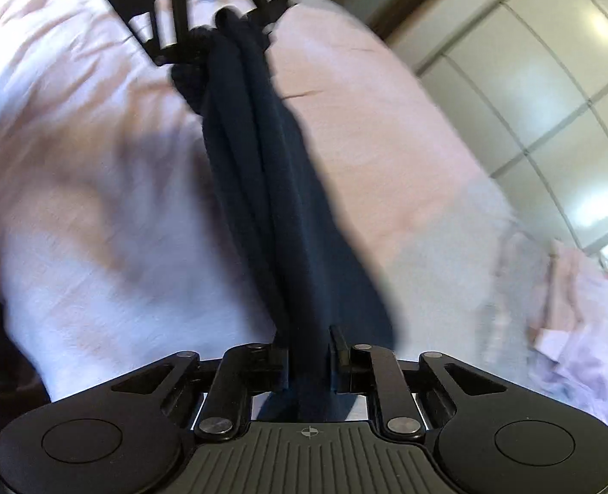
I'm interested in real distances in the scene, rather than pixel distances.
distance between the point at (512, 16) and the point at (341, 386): 2169 mm.
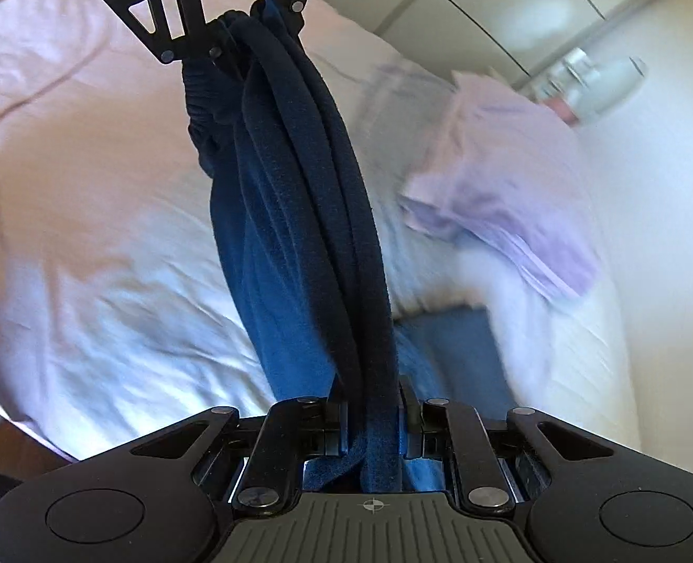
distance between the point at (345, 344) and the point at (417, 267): 557 mm.
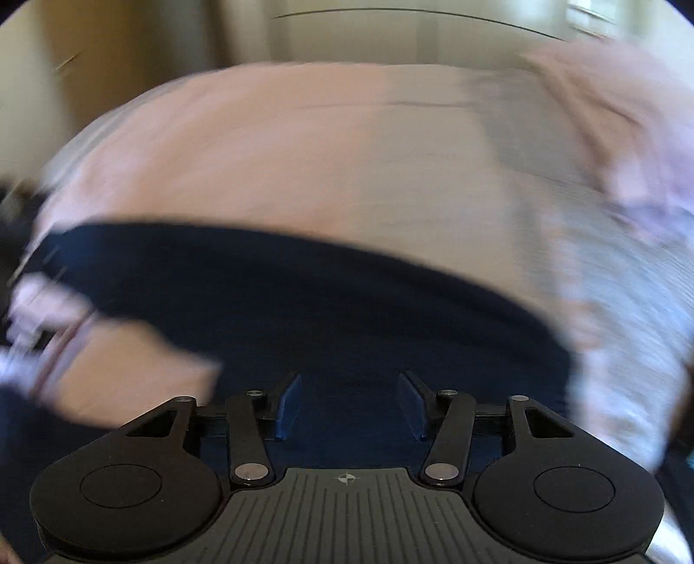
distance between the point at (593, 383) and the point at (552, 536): 313 mm.
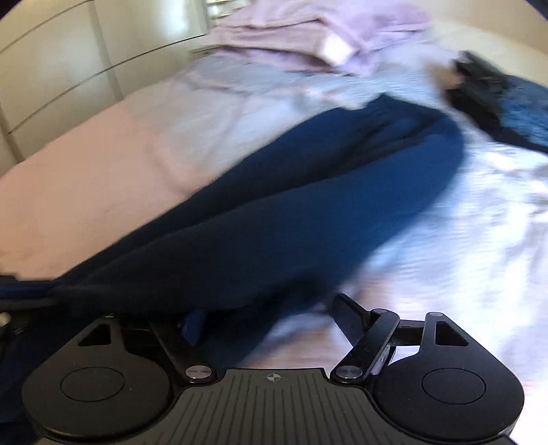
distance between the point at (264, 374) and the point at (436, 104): 505 mm.
